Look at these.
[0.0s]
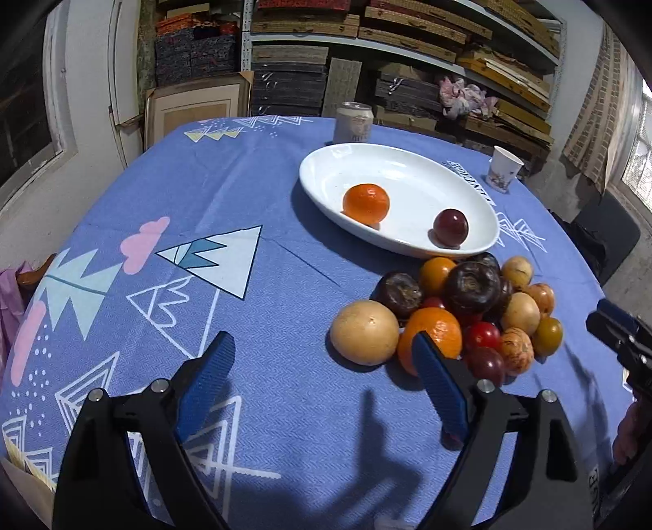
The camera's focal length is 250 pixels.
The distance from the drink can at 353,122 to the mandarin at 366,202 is 232 millimetres.
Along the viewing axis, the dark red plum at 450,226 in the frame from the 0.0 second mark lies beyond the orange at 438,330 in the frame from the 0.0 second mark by 91 millimetres.
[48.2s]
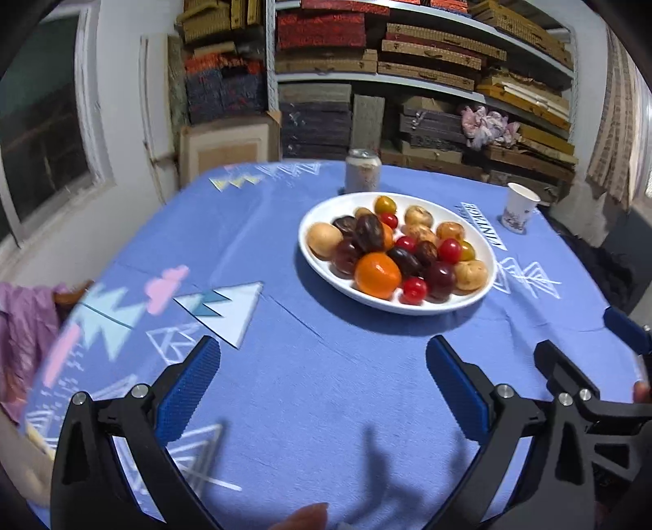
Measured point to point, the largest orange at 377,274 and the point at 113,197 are 1364 millimetres apart.
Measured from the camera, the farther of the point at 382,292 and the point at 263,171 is the point at 263,171.
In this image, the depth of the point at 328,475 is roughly 134 millimetres.
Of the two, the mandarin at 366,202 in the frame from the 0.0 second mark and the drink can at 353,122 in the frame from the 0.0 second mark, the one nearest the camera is the mandarin.
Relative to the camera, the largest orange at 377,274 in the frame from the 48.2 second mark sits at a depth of 235 millimetres.
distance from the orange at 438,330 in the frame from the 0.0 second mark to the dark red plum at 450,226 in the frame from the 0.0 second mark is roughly 136 millimetres
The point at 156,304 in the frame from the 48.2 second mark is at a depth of 257 millimetres.
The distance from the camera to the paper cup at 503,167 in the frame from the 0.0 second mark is 374 millimetres.
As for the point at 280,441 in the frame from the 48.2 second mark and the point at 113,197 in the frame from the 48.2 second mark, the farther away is the point at 113,197 in the frame from the 48.2 second mark.
